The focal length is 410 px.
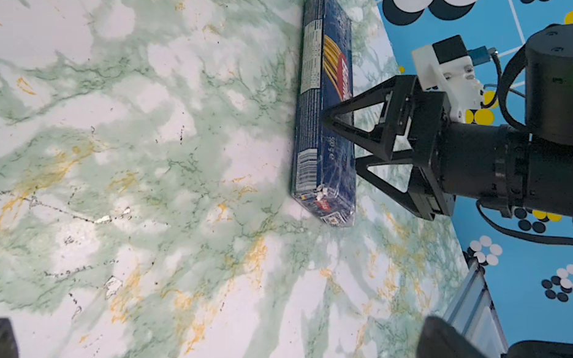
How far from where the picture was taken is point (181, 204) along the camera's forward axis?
29.3 cm

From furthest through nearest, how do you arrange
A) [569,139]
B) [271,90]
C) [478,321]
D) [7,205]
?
[478,321], [271,90], [569,139], [7,205]

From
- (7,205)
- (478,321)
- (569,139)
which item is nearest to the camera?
(7,205)

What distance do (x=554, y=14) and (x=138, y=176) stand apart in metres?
0.702

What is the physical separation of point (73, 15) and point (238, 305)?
0.228 meters

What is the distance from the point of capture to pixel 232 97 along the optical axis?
0.367 metres

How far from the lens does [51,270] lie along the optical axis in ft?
0.688

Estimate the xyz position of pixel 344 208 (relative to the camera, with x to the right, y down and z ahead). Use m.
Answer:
(0.051, 0.023, 0.417)

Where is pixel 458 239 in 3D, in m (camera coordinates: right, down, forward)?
(0.277, 0.087, 0.789)

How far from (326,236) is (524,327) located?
0.523 metres

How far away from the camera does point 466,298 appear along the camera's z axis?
73.0cm

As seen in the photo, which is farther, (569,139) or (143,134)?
(569,139)

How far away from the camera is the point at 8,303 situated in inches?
7.49

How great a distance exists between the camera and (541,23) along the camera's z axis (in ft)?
2.310

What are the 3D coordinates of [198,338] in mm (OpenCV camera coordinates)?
(-60, 97, 286)

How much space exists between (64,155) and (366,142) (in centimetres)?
23.2

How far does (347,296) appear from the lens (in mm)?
452

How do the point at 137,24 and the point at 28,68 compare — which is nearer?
the point at 28,68

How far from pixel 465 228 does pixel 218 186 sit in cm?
61.0

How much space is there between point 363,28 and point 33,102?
1.883ft

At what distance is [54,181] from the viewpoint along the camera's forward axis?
0.217 m

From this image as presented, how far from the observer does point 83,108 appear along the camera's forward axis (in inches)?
9.38

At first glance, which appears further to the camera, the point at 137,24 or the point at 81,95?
the point at 137,24
